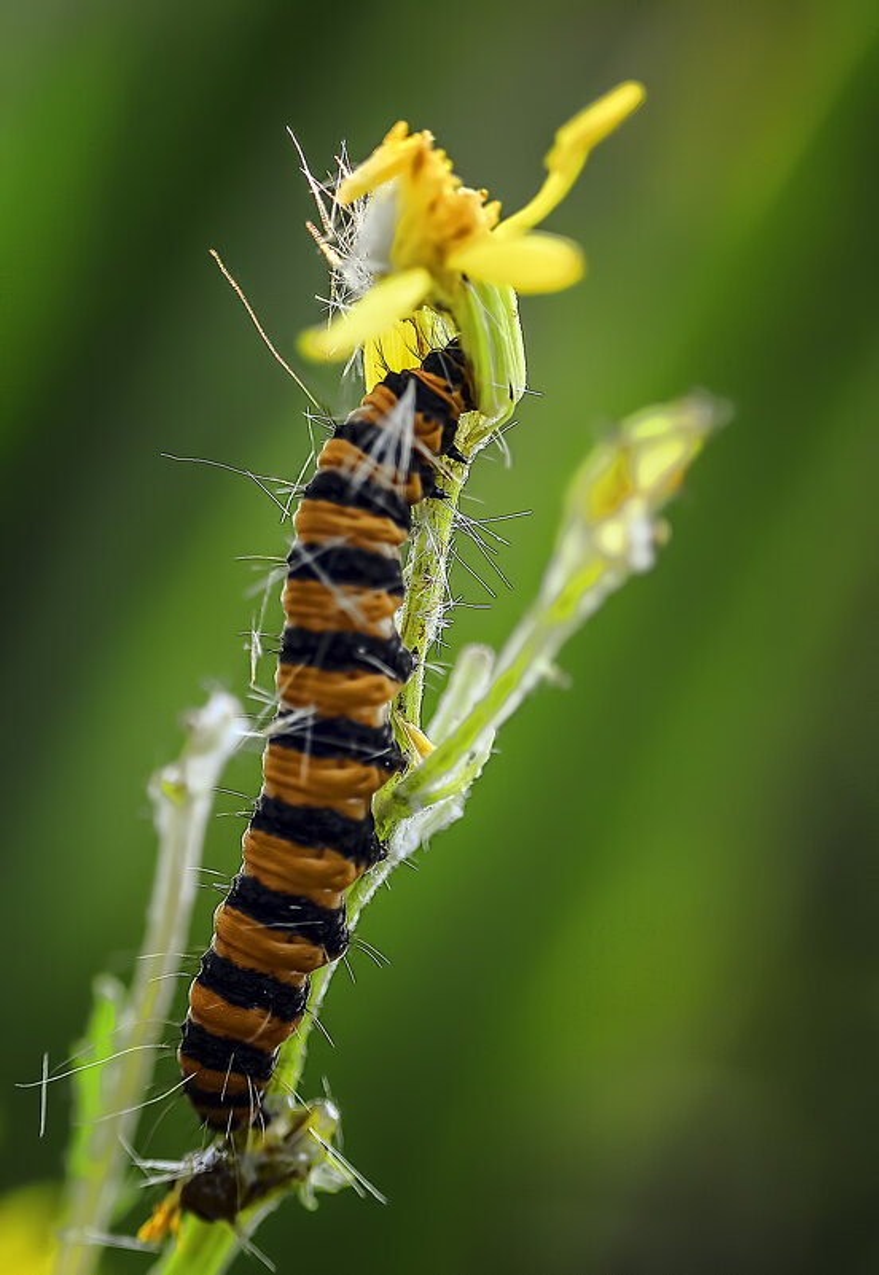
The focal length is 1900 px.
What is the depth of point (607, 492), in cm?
5.2
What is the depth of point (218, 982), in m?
0.066
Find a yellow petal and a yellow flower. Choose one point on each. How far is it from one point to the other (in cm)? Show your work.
Yellow petal: pixel (575, 153), depth ≈ 5.4 cm
Yellow flower: pixel (459, 252), depth ≈ 5.8 cm
Offset in the image plane ≈ 0.4 cm
Depth offset = 5.8 - 5.4 = 0.4 cm
Distance = √(offset in the image plane² + depth offset²) = √(0.4² + 0.4²) = 0.6 cm
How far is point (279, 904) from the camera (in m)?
0.064
